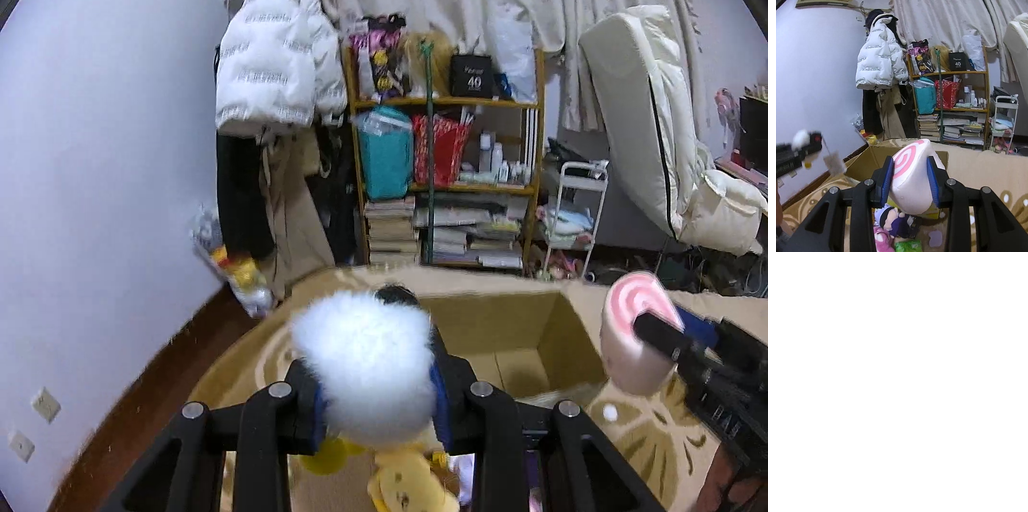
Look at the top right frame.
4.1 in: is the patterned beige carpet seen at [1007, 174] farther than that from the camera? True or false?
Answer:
true
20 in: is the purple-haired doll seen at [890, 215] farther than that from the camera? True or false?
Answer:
false
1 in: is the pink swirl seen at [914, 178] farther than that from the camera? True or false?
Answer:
true
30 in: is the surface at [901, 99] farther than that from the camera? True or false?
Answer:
true
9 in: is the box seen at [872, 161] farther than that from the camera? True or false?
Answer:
true
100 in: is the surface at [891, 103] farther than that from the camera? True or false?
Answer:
false
